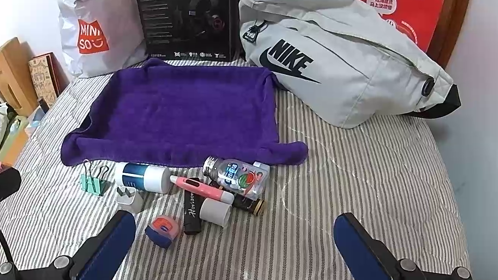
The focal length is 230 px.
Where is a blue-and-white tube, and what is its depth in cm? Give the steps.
Position in the image: (143, 177)
Edges: (141, 191), (145, 164)
Size in the image = sqrt((145 - 141)^2 + (191 - 164)^2) = 27 px
Actual size: about 3.6 cm
Depth = focal length * actual size / size in the image = 230 * 3.6 / 27 = 30.7 cm
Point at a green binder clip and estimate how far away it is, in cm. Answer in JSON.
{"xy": [94, 182], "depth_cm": 29.9}
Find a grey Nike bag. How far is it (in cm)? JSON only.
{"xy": [340, 55], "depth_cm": 31.1}
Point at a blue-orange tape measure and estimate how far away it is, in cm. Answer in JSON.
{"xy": [164, 230], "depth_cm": 25.4}
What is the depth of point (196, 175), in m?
0.326
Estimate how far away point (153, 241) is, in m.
0.251
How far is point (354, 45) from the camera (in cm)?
29.6
